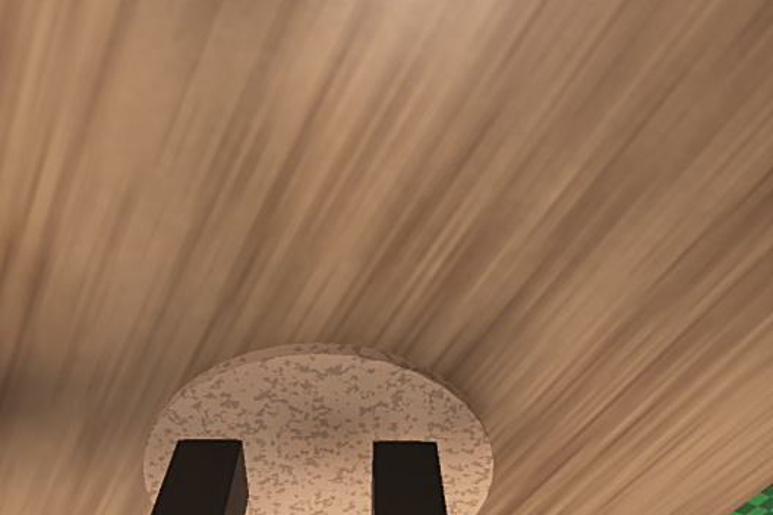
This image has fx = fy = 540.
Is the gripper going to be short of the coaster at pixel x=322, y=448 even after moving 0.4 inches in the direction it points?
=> Yes.
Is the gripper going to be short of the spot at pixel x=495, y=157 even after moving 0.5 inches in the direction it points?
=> Yes.
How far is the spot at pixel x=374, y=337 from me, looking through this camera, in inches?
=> Approx. 5 inches.
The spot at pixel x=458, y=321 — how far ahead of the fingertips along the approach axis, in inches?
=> Approx. 1 inch.
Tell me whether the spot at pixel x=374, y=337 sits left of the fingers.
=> No.
